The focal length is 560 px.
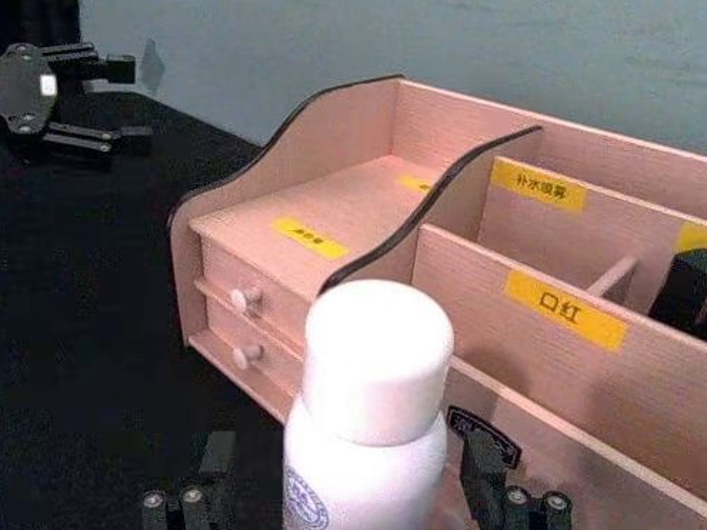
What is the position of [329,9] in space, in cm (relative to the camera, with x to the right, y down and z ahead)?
(-2.3, -23.6, 52.0)

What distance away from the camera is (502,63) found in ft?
1.391

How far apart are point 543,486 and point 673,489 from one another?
0.135 feet

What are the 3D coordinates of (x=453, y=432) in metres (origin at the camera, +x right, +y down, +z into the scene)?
(0.038, 0.063, 0.215)

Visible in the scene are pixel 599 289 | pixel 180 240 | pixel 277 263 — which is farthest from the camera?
pixel 180 240

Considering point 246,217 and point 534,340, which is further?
point 246,217

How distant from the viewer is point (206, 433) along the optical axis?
0.282m

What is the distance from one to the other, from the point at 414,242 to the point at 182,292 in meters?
0.138

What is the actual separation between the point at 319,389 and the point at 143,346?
0.785 ft

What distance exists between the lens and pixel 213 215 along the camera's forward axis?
30.9cm

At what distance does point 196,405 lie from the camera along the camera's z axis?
0.978 feet

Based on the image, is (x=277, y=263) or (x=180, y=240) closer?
(x=277, y=263)

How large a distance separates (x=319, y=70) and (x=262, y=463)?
0.407m

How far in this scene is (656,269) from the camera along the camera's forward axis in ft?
0.848

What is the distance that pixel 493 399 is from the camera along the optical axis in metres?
0.197

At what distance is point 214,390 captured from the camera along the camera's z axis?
30.9 cm

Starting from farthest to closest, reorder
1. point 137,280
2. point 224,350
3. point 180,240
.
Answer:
point 137,280, point 224,350, point 180,240

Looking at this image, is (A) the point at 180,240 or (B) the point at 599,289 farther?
(A) the point at 180,240

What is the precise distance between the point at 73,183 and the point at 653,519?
532 millimetres

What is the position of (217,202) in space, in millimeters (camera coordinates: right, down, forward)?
(-76, -35, 311)

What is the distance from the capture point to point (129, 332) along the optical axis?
0.345 m

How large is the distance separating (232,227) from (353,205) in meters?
0.076

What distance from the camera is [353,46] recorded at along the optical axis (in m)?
0.515
